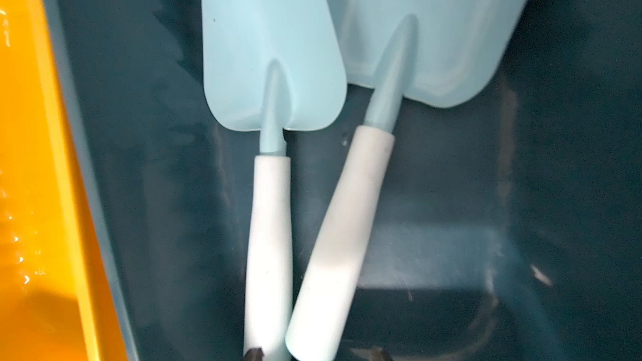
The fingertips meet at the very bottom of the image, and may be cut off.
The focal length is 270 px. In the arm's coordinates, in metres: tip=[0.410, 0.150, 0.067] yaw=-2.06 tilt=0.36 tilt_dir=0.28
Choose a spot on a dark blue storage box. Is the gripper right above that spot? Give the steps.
Dark blue storage box: pixel (565, 212)
Spot straight below the gripper: (332, 315)
Gap right in the image: about 0.078 m
Gap up in the image: about 0.049 m
Image right, in the arm's axes = (cos(yaw), sin(yaw)) = (cos(-2.06), sin(-2.06)) = (-0.470, -0.883)
Image up, in the arm's axes = (-sin(yaw), cos(yaw)) = (0.883, -0.470)
Move = gap right * image right + gap up * image up = 0.078 * (-0.470, -0.883) + 0.049 * (0.883, -0.470) = (0.007, -0.092) m
Target = tip + move = (0.410, 0.150) + (0.007, -0.092) = (0.417, 0.058) m
Length of the move = sqrt(0.007^2 + (-0.092)^2) = 0.092 m
Lined up (within 0.02 m)? 0.092 >= 0.02, so no
